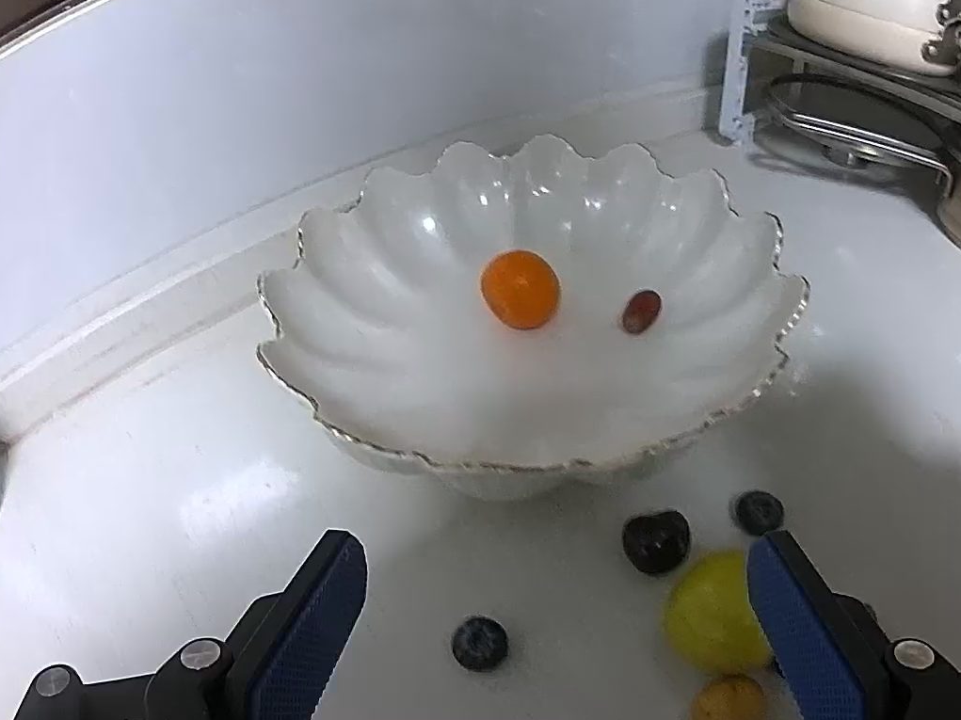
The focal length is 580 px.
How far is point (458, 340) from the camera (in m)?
0.34
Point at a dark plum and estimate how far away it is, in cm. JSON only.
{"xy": [655, 542], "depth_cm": 22.8}
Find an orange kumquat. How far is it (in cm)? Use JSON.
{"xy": [521, 288], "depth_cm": 31.3}
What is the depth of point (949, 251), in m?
0.42
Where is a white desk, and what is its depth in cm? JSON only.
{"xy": [93, 592], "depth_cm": 22.2}
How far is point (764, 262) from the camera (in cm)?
30.1
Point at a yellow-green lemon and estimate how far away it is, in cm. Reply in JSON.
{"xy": [710, 625], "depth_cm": 18.4}
